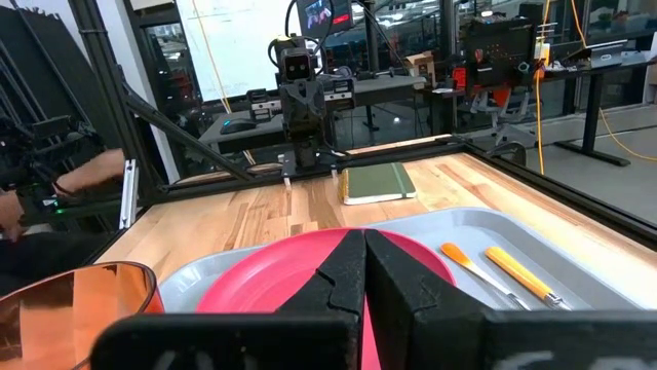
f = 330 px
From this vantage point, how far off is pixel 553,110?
3.54 m
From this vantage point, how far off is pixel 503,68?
2.13 m
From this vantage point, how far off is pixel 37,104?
2.22 m
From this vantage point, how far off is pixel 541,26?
2.14 m
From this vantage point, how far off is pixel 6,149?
0.65 m
